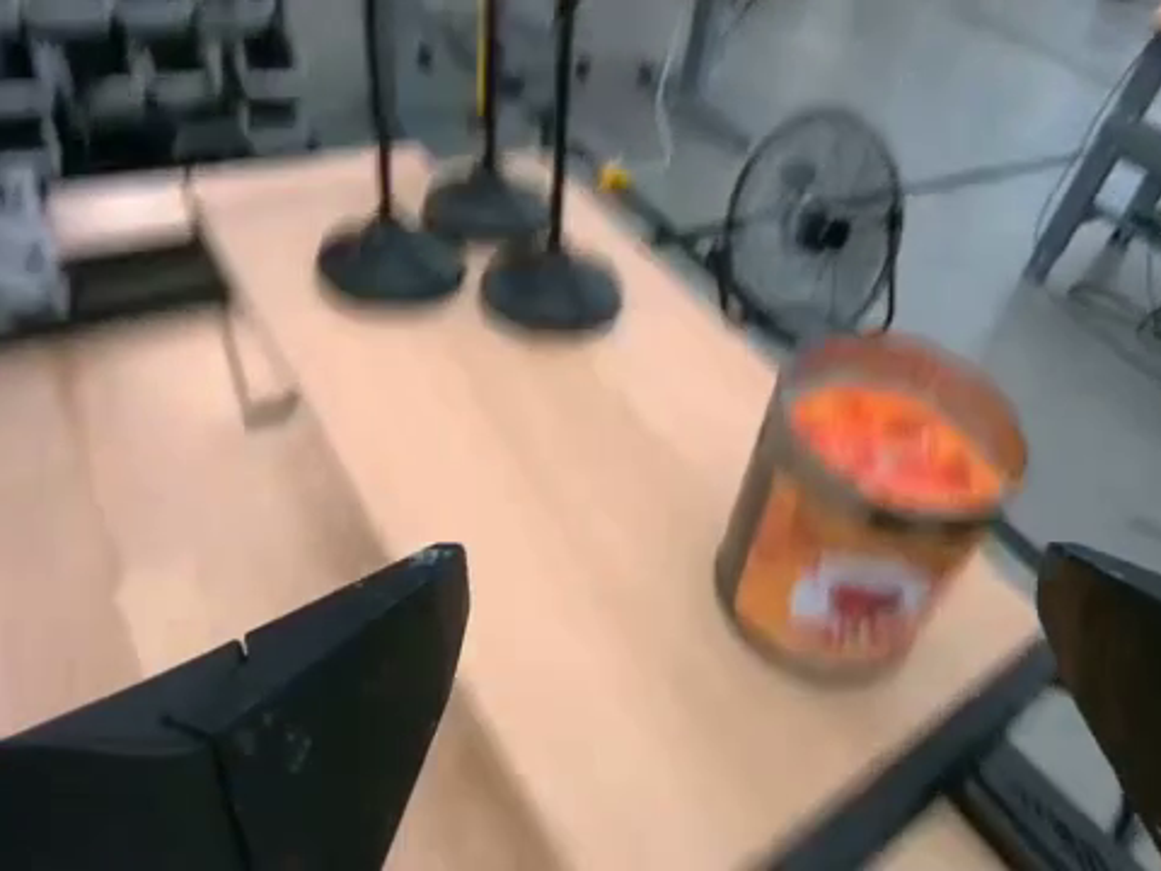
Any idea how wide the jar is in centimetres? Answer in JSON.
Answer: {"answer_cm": 6.7}
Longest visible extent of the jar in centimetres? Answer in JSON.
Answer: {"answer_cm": 11.4}
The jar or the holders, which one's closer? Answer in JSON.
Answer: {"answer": "jar"}
